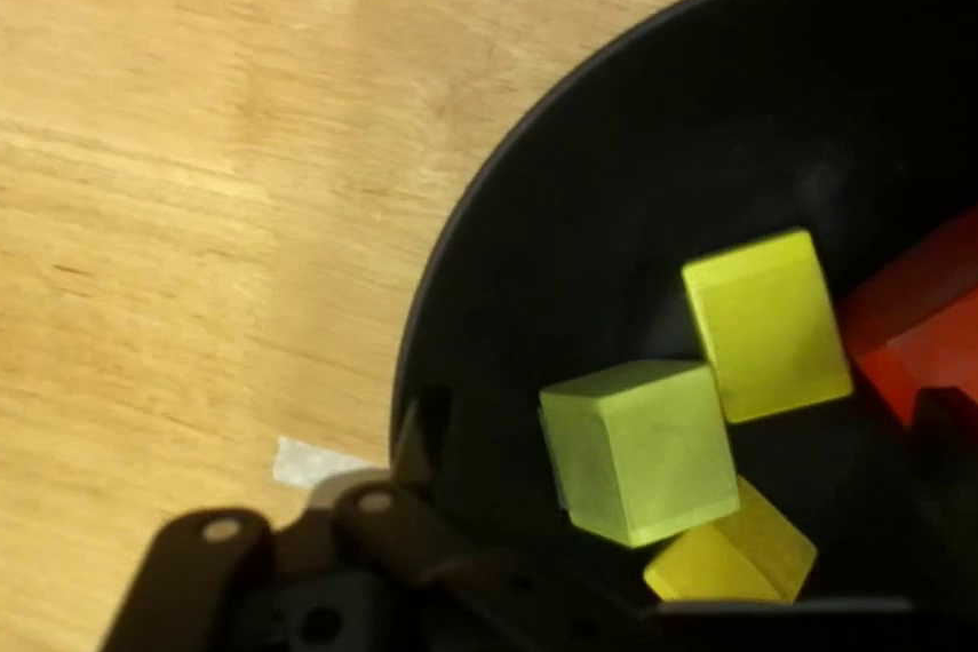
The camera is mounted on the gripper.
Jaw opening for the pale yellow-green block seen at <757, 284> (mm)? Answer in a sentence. Side to side, the width of the pale yellow-green block seen at <757, 284> is about 28 mm.
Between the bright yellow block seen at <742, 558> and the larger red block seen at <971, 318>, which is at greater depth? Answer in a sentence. In terms of distance to the camera, between the bright yellow block seen at <742, 558> and the larger red block seen at <971, 318> the larger belongs to the bright yellow block.
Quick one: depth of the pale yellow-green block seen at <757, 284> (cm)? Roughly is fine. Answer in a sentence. The depth of the pale yellow-green block seen at <757, 284> is 18 cm.
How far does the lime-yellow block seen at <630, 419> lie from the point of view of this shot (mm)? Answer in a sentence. The lime-yellow block seen at <630, 419> lies at roughly 175 mm from the camera.
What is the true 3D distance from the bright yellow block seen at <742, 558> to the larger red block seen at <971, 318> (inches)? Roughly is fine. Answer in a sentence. The straight-line distance between the bright yellow block seen at <742, 558> and the larger red block seen at <971, 318> is 3 in.
